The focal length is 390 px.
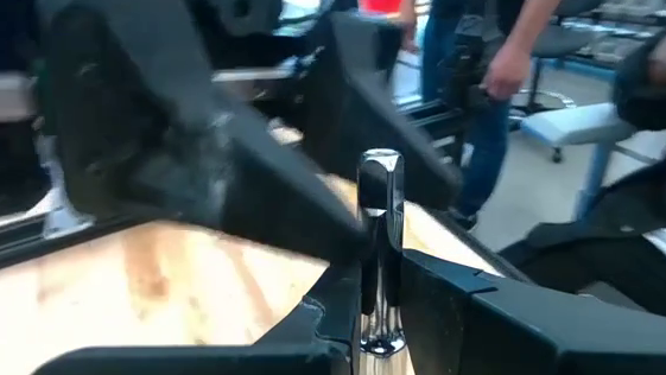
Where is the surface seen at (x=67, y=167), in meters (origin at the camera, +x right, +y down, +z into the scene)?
(-0.065, -0.005, 0.097)

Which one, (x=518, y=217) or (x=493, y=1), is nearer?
(x=493, y=1)

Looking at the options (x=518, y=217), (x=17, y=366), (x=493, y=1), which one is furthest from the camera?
(x=518, y=217)

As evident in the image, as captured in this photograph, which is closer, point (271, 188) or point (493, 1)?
point (271, 188)

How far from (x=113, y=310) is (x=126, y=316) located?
21 mm

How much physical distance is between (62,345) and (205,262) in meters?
0.155

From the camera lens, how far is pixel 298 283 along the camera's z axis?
0.422 meters

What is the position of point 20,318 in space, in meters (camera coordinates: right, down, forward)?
(-0.329, 0.139, 0.414)

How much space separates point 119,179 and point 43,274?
47.6 cm

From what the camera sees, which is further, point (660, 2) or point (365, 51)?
point (660, 2)

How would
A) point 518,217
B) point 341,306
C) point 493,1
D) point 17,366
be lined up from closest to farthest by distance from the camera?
1. point 341,306
2. point 17,366
3. point 493,1
4. point 518,217

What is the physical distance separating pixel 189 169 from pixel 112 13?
0.037 metres

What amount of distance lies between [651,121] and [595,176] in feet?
0.805

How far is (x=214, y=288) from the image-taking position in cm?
42.7

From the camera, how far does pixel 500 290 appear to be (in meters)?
0.063

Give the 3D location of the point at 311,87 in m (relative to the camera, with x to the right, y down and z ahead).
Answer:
(-0.008, -0.039, 0.152)

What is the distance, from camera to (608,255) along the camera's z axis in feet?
1.853

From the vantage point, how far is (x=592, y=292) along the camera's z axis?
0.306 meters

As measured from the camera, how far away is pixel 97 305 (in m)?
0.420

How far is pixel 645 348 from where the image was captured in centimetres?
3.8

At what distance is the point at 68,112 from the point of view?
0.091m

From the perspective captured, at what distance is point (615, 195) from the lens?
648 millimetres

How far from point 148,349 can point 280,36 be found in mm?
131
